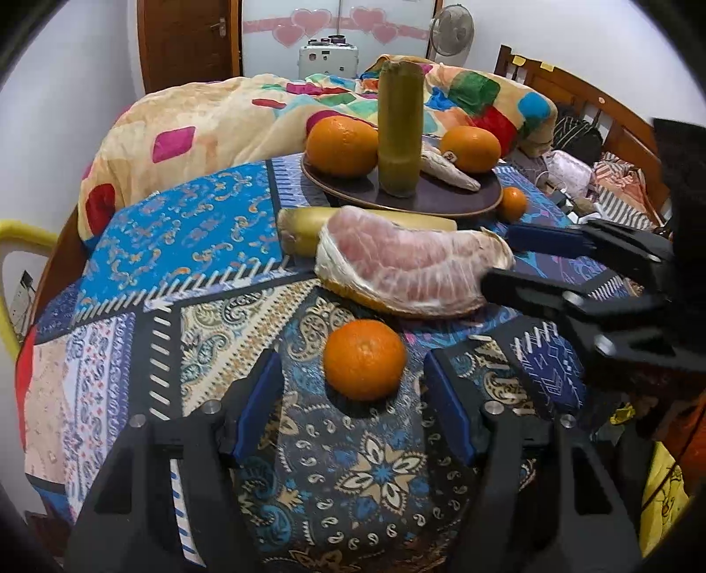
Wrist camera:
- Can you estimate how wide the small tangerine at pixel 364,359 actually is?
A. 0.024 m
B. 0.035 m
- B. 0.035 m
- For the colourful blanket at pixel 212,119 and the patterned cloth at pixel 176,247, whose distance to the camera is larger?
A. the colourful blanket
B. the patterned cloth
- A. the colourful blanket
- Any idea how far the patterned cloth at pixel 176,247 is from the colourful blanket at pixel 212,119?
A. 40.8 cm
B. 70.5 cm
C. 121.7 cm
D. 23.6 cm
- A. 40.8 cm
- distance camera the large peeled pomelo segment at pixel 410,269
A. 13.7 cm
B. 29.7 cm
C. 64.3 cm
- A. 13.7 cm
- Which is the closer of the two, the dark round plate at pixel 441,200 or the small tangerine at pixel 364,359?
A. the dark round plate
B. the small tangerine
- B. the small tangerine
